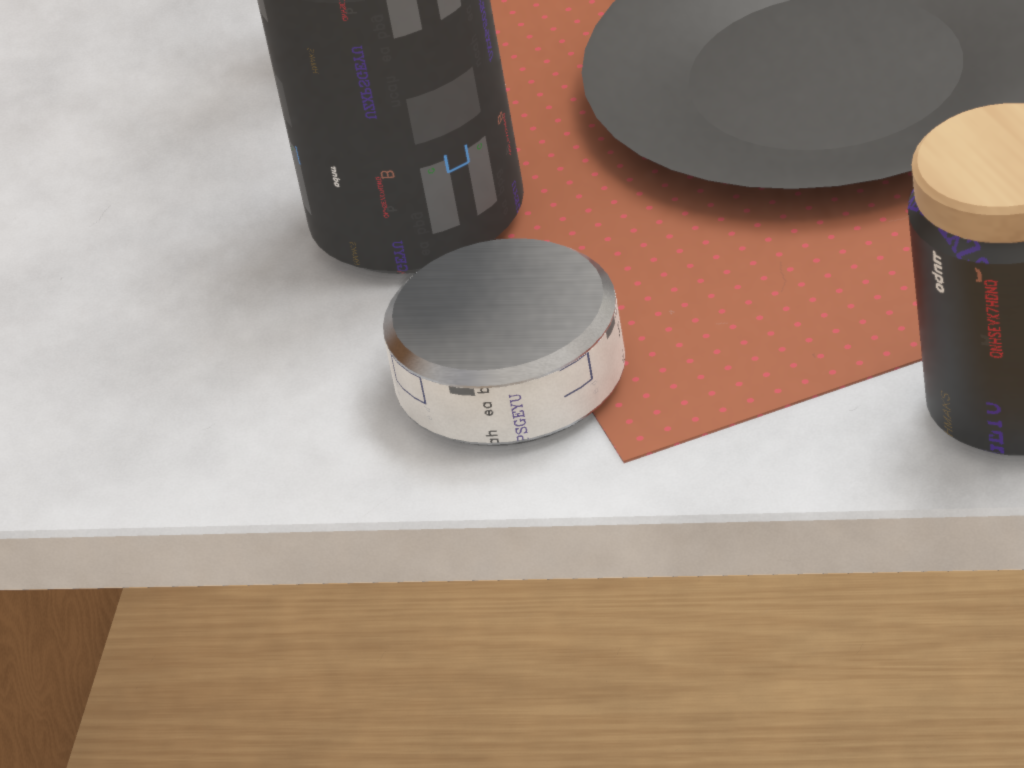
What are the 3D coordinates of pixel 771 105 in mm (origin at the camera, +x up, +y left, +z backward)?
(110, -103, -1407)

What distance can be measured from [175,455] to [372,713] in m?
1.037

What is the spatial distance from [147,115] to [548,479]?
31.1 cm

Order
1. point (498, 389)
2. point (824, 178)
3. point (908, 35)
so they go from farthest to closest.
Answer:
point (908, 35) > point (824, 178) > point (498, 389)

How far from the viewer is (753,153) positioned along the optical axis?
4.509 ft

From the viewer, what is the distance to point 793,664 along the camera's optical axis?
2295 mm

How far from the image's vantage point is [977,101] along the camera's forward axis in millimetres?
1376

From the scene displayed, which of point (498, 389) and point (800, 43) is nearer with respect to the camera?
point (498, 389)

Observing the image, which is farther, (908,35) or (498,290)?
(908,35)

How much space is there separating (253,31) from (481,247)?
25.0 cm

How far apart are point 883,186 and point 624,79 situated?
123 millimetres

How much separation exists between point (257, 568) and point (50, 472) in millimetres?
90

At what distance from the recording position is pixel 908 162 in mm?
1344

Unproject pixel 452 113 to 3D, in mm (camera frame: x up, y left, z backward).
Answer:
(100, 22, -1318)

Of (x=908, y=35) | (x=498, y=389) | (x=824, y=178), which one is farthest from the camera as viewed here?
(x=908, y=35)

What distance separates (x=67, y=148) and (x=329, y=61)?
0.677ft

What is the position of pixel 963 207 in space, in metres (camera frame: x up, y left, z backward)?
(0.058, -0.148, -1.166)

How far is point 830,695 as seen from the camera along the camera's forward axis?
2268mm

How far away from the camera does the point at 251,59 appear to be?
59.00 inches

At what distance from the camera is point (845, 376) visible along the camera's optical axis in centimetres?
127.5

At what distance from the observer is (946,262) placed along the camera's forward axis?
118.1 centimetres

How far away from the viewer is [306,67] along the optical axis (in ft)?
4.282
